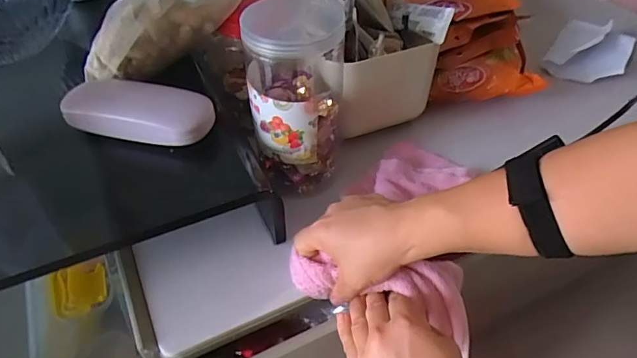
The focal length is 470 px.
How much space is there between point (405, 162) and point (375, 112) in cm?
7.0

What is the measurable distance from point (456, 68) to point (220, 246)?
39.0 centimetres

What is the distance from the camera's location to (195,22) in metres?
0.489

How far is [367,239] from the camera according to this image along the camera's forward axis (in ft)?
1.293

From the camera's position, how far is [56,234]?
0.494 m

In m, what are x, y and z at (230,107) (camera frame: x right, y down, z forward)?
(-0.110, -0.089, 0.577)

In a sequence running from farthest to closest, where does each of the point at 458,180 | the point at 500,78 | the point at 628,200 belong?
the point at 500,78, the point at 458,180, the point at 628,200

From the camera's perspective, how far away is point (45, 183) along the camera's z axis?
554 millimetres

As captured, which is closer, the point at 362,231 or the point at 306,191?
the point at 362,231

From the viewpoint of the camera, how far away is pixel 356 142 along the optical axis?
1.924ft

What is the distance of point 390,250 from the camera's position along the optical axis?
0.383 metres

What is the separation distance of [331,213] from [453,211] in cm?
11.1

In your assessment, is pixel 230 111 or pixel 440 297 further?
pixel 230 111

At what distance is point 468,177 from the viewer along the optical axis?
1.736 ft

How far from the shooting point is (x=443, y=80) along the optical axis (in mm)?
628

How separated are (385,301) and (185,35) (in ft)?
1.091

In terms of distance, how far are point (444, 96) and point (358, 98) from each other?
0.157 metres

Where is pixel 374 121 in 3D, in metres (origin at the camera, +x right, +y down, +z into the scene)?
(0.068, -0.070, 0.573)

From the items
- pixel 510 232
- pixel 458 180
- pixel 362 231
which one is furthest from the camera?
pixel 458 180

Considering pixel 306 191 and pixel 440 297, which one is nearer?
pixel 440 297

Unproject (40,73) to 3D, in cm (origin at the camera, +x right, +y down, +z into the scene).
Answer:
(-42.8, -16.2, 70.6)

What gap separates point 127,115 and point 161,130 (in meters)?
0.037

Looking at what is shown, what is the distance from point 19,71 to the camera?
2.268ft
